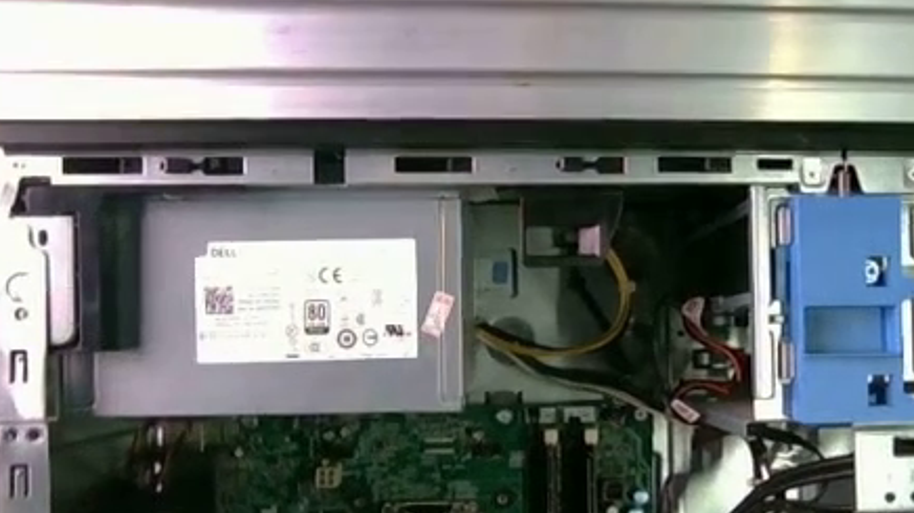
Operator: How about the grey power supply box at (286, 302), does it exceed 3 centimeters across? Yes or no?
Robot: Yes
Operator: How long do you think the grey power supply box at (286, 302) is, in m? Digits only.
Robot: 0.112
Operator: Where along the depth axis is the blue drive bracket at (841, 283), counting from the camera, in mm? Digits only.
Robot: 297
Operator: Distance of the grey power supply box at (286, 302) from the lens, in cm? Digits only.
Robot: 29.4
